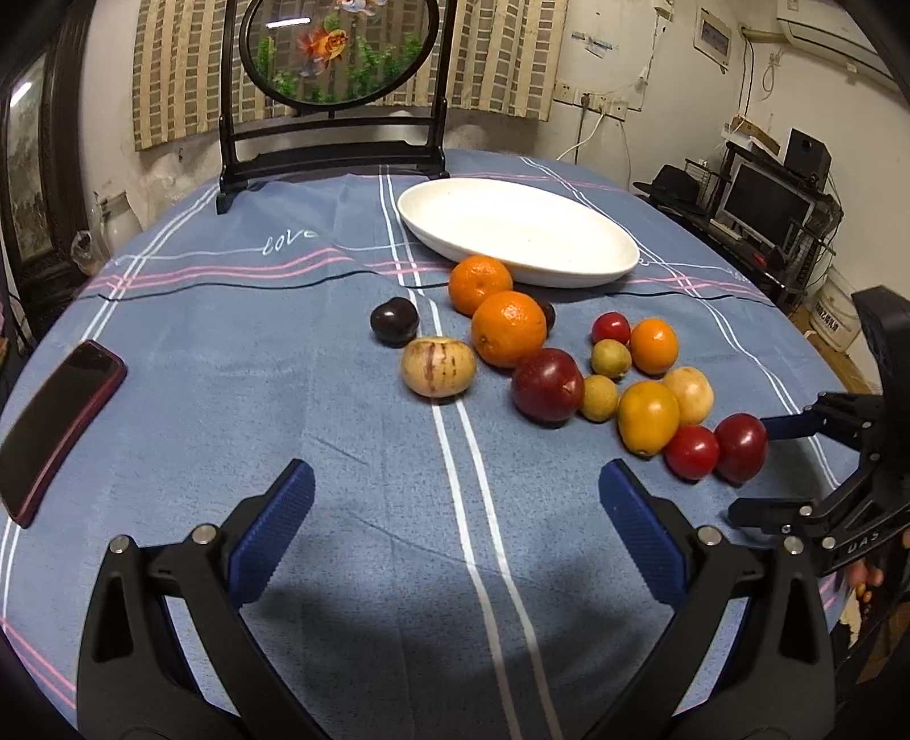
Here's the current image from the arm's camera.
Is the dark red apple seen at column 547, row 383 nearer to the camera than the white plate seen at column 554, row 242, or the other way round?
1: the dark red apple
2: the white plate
1
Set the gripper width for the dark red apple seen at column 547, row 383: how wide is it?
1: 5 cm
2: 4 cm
2
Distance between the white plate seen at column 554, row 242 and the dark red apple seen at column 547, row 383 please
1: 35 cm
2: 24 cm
2
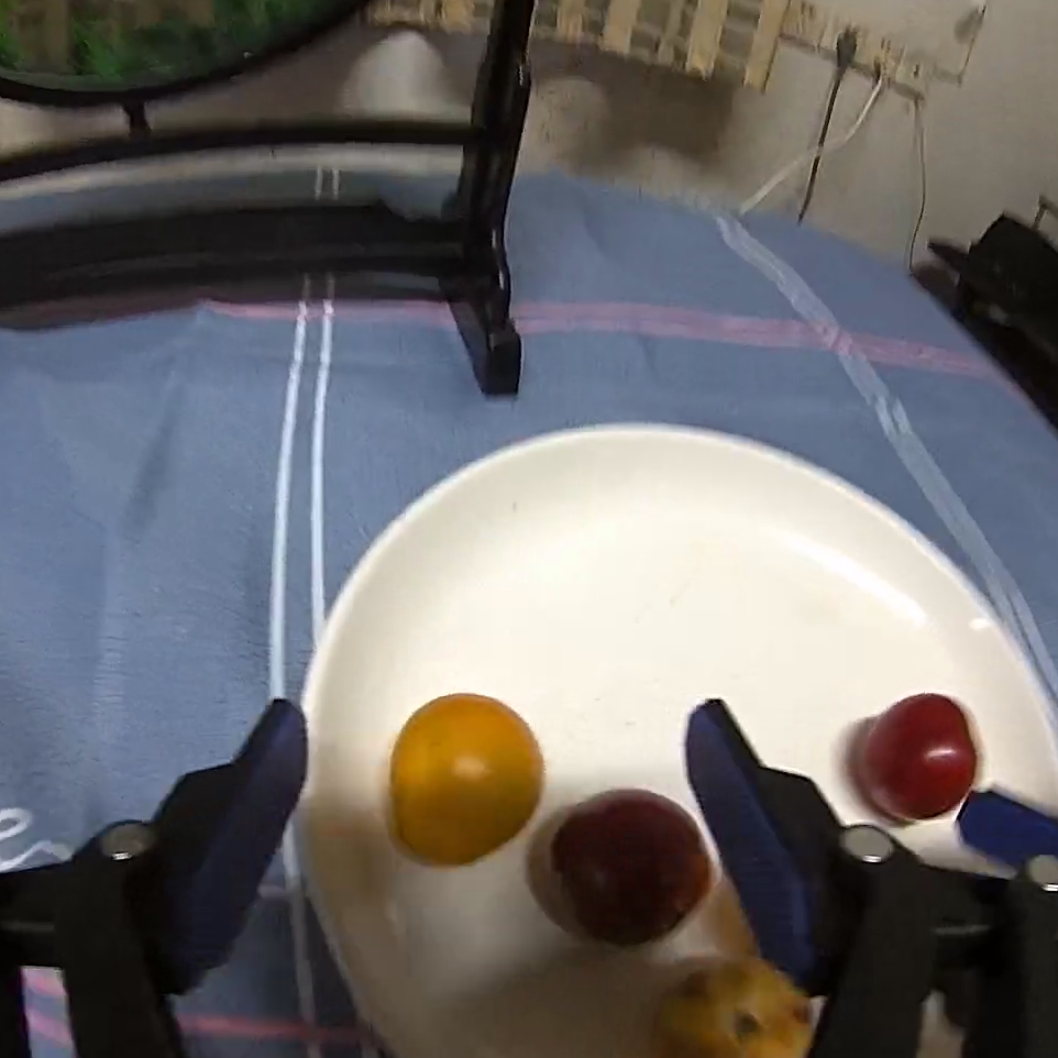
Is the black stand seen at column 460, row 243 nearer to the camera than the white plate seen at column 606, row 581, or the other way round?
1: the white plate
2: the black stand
1
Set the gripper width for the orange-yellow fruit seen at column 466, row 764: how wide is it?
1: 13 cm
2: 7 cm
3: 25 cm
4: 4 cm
4
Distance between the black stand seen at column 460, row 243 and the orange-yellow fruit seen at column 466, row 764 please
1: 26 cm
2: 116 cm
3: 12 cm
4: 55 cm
1
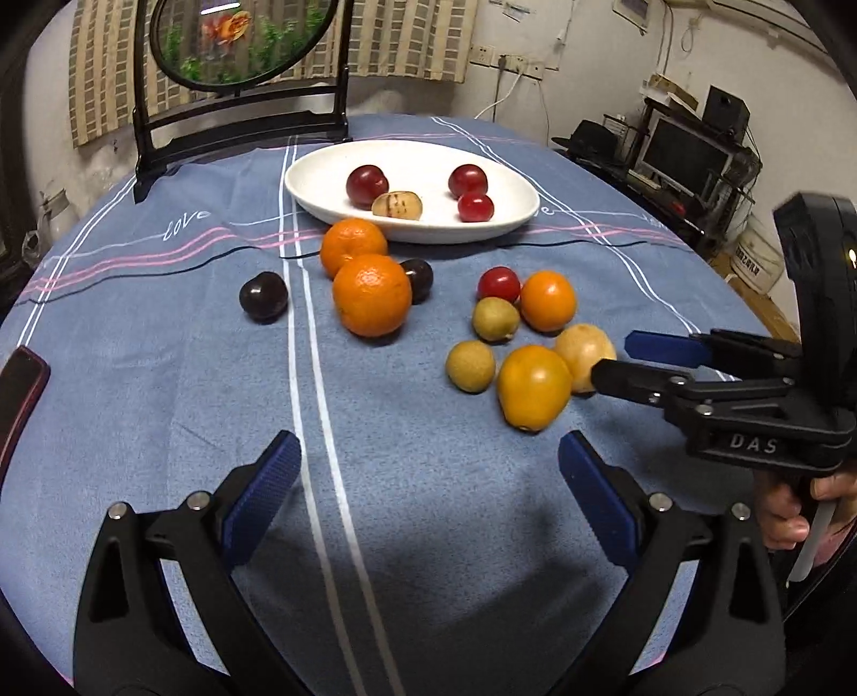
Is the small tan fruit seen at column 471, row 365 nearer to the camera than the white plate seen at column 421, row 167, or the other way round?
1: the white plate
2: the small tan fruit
2
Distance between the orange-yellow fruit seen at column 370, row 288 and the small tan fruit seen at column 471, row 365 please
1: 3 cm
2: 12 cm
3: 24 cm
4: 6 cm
4
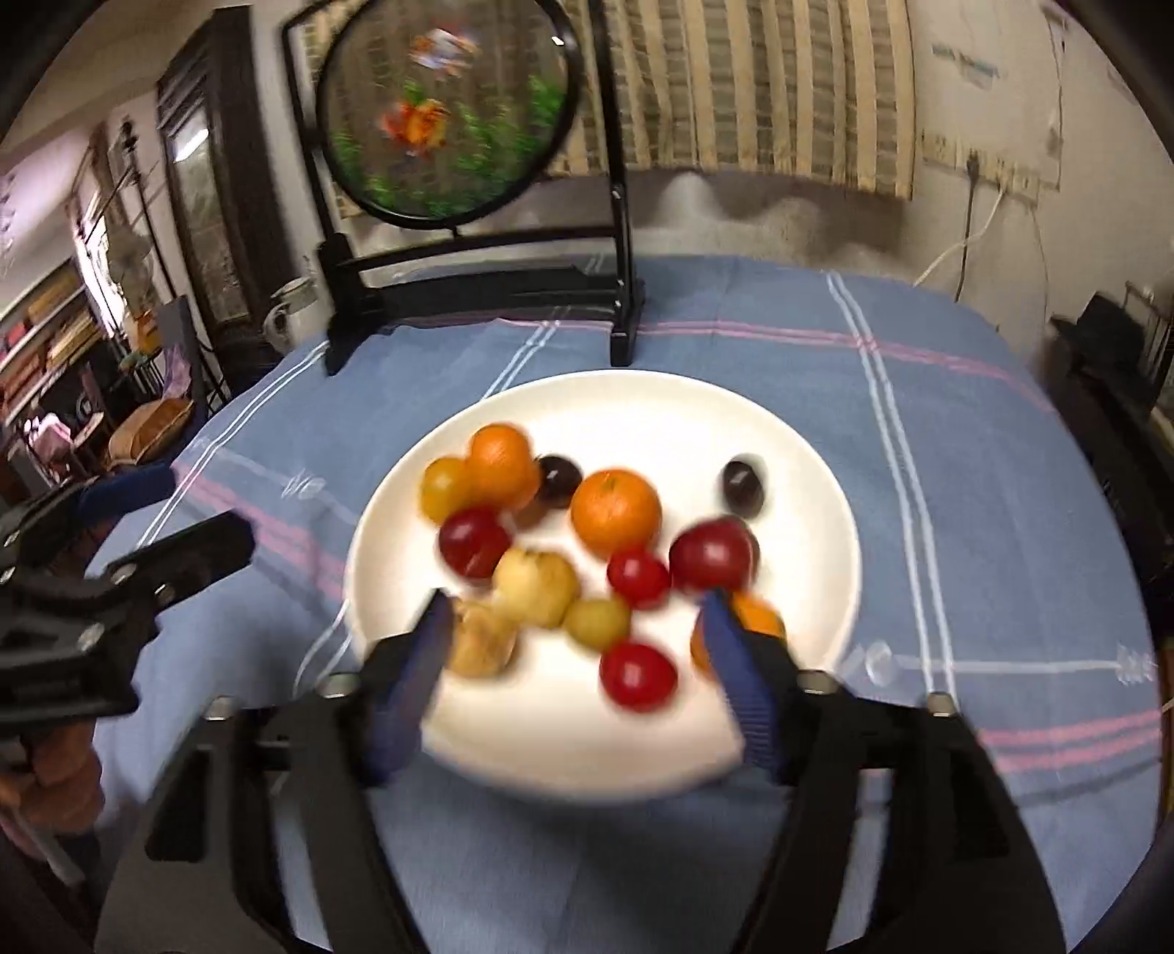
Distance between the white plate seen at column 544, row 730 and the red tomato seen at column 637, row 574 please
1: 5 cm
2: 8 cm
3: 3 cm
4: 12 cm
2
